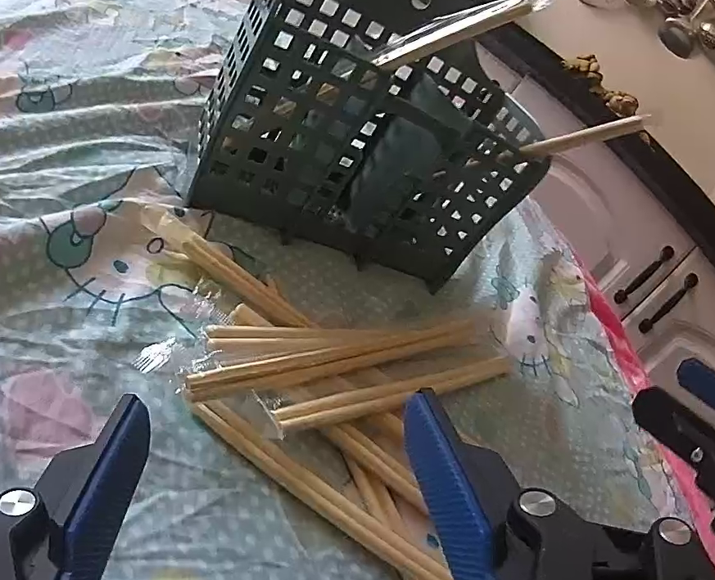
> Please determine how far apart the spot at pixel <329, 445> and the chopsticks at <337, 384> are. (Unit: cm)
2.7 cm.
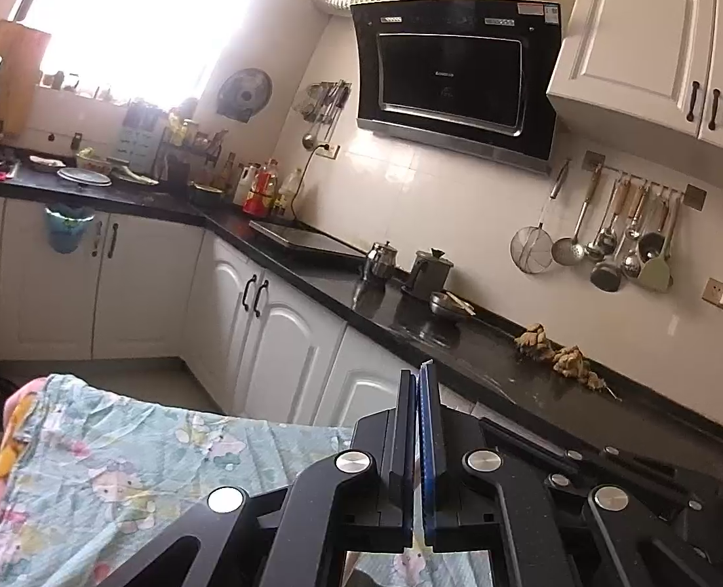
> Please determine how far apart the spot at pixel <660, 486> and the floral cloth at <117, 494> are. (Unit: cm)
55.8 cm.
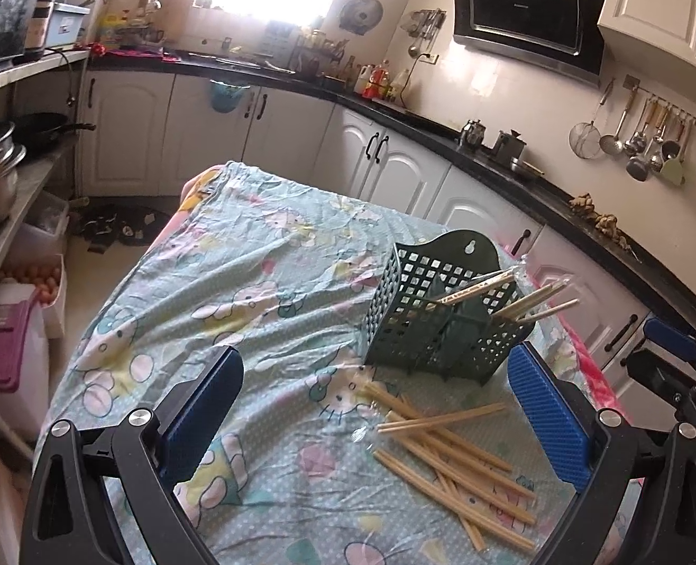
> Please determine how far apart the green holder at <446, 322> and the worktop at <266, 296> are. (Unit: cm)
21.1 cm.
